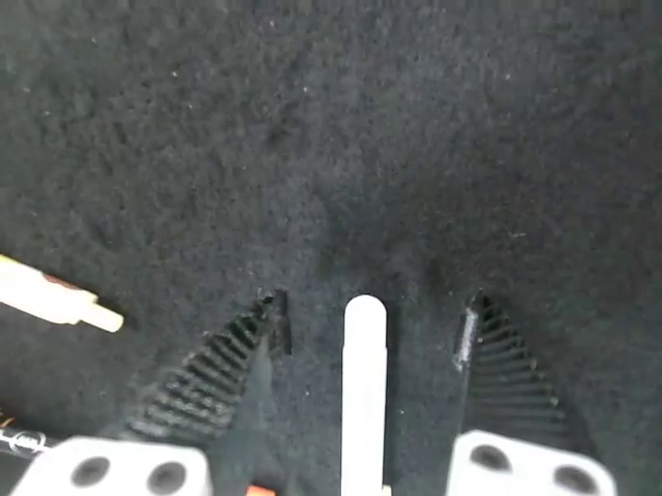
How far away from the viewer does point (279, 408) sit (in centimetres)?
16.5

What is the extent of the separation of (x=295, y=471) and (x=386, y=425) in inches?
1.54

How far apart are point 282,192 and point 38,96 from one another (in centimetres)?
8.5

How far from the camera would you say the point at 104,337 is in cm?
17.0

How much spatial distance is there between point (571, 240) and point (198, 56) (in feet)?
0.397

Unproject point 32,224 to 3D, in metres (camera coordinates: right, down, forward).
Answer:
(-0.102, -0.006, 0.164)

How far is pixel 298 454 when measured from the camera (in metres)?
0.168

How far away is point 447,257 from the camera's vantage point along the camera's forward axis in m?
0.142

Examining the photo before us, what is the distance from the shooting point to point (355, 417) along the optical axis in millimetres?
154

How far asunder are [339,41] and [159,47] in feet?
0.178

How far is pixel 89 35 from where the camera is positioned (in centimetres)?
14.3

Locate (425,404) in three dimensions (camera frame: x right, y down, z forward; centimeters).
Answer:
(3.3, 5.4, 15.6)

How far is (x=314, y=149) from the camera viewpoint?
14.0cm

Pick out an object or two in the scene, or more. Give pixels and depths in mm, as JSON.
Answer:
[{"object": "smooth white plastic pen", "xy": [364, 404], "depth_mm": 153}]

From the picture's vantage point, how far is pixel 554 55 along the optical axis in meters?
0.123
